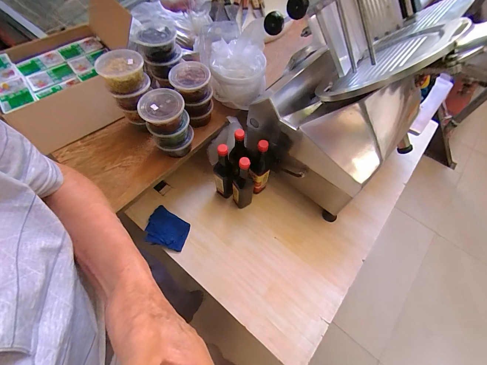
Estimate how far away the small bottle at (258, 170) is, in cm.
78.8
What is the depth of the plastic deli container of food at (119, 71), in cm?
62.5
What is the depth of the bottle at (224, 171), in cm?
77.2
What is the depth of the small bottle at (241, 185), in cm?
75.0
